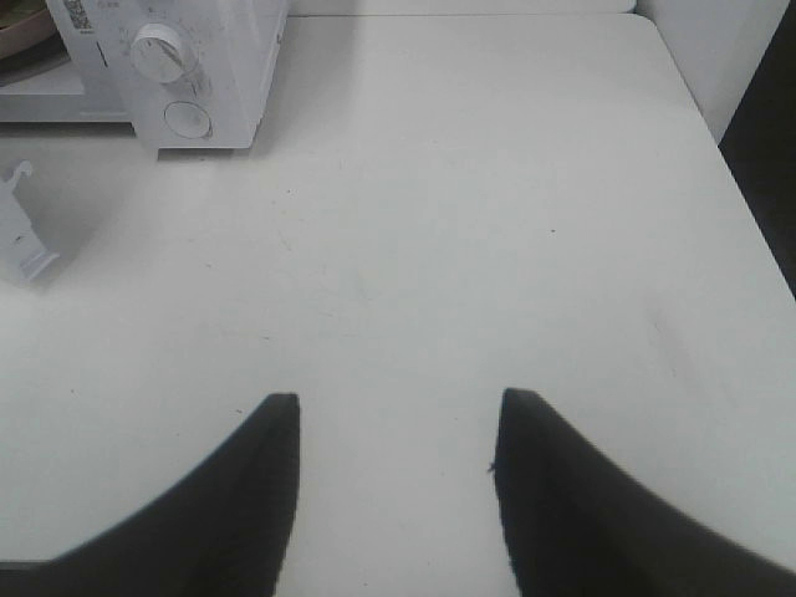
Prompt: If this photo were cropped to just its right half, would most of the microwave near (x=180, y=69) survive the crop?
Response: No.

Prompt: To move the round button near (x=187, y=118) toward the middle of the image, do I slide it left or right?
Response: Right.

Prompt: Suppose a hand presses on the camera-view right side of the round button near (x=187, y=118) and shoves it sideways; will the round button near (x=187, y=118) go away from the gripper or toward the gripper?
Response: Away from the gripper.

